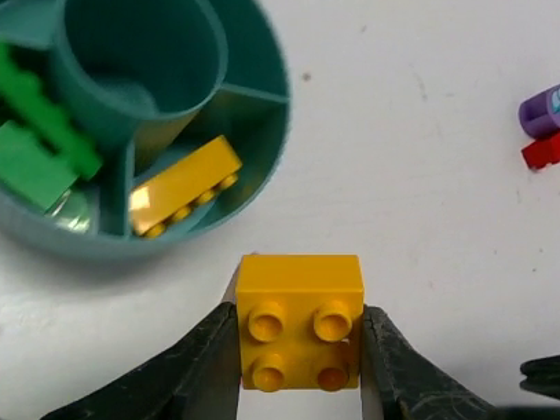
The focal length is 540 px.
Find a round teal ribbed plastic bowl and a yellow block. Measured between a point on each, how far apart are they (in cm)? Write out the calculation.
Round teal ribbed plastic bowl: at (141, 32), depth ≈ 24.1 cm
Yellow block: at (299, 303), depth ≈ 13.5 cm
Offset in the image plane ≈ 13.5 cm
Depth offset = 24.1 - 13.5 = 10.6 cm
Total distance = √(offset in the image plane² + depth offset²) = √(13.5² + 10.6²) = 17.2 cm
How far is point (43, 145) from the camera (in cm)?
20.9
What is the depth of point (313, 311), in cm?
13.6
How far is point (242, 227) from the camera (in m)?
0.342
